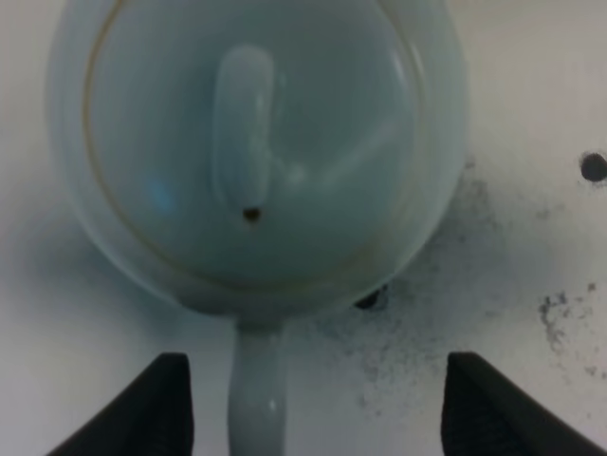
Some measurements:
Camera distance of the spot at (x=349, y=331)? Looks like 6.7 inches.
Is the spot at (x=365, y=310) less than 5 inches away from where the picture was taken? (yes/no) no
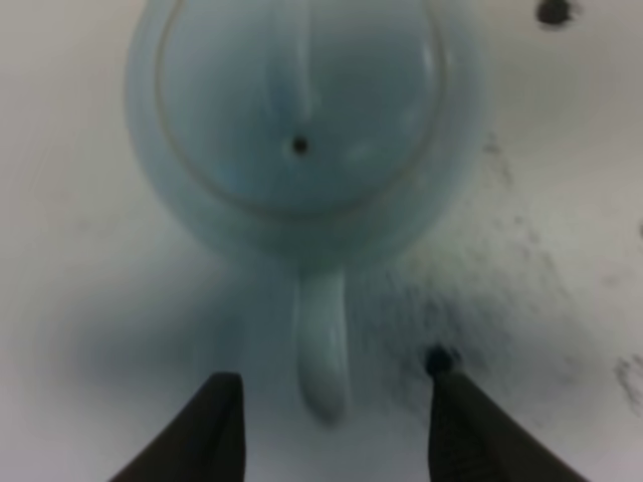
Camera distance of the spot at (x=551, y=351)? Looks like 7.0 inches.
Is the spot at (x=519, y=348) less than 3.1 inches away from where the picture was taken? (yes/no) no
